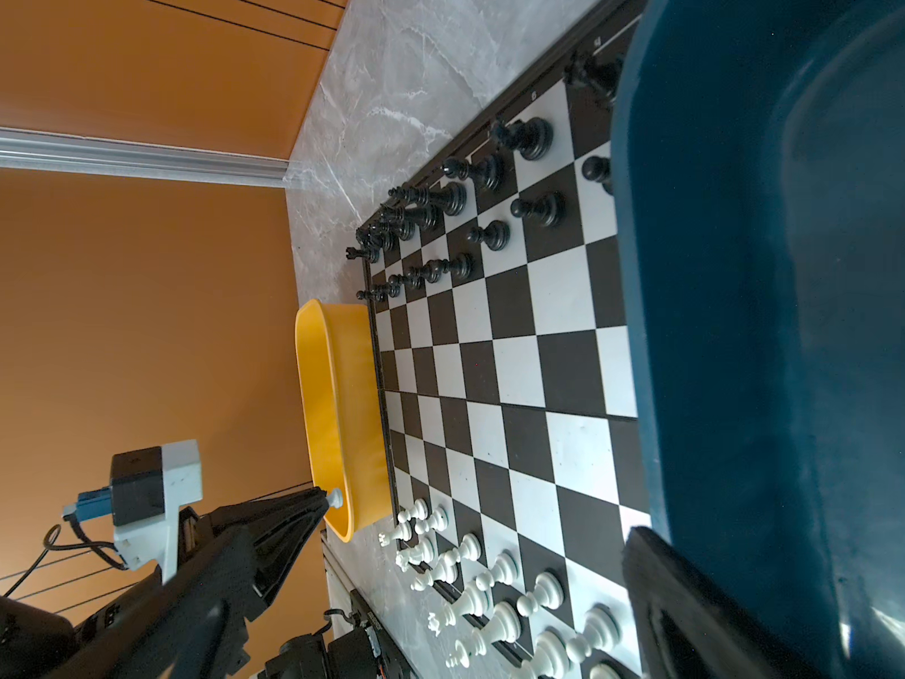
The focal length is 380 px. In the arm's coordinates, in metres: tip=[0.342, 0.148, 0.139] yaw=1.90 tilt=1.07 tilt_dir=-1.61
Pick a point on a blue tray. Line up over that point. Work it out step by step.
Blue tray: pixel (787, 295)
Spot straight below the gripper: (660, 447)
Offset right in the picture ≈ 0.027 m
Offset up in the picture ≈ 0.055 m
Picture right, in the arm's axes = (cos(yaw), sin(yaw)) = (cos(1.90), sin(1.90)) = (-0.323, 0.946)
Picture up, in the arm's axes = (-sin(yaw), cos(yaw)) = (-0.946, -0.323)
Move = offset right × picture right + offset up × picture up = 0.027 × (-0.323, 0.946) + 0.055 × (-0.946, -0.323) = (-0.061, 0.008) m
Goal = tip + move = (0.342, 0.148) + (-0.061, 0.008) = (0.281, 0.156) m
Length of the move = √((-0.061)² + 0.008²) = 0.062 m
Already lined up (within 0.02 m)? 0.062 ≥ 0.02, so no
